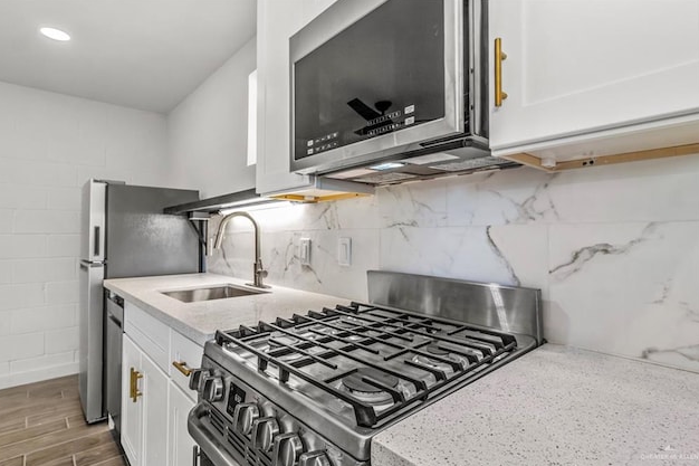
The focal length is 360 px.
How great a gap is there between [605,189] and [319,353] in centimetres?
80

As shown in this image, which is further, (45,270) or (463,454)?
(45,270)

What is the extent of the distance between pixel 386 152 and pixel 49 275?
3.44m

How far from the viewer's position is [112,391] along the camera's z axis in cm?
217

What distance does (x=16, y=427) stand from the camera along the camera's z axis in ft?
7.40

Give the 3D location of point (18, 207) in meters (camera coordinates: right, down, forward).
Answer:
(-2.72, -0.21, 2.97)

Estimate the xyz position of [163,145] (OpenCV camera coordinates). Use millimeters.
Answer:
(-1899, -889, 3704)

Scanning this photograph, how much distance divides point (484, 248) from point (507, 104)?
1.63 ft

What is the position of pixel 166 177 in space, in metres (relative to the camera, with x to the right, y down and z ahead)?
(-1.86, -0.57, 3.68)

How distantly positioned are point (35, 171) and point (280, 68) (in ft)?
9.57

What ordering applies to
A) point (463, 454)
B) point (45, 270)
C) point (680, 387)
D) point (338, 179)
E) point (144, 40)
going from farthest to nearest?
point (45, 270), point (144, 40), point (338, 179), point (680, 387), point (463, 454)

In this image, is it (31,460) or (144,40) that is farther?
(144,40)

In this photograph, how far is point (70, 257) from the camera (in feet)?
10.4

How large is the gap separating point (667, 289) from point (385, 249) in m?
0.83

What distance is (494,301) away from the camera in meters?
1.06

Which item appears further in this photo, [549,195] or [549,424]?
[549,195]

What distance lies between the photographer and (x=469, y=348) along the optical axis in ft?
2.95

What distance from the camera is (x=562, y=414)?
23.6 inches

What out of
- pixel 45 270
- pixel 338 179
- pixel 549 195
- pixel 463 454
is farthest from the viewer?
pixel 45 270

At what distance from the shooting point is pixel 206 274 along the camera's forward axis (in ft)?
9.07

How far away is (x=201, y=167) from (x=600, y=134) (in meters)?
2.88

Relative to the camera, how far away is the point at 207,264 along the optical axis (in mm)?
2871

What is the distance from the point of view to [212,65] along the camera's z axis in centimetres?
265
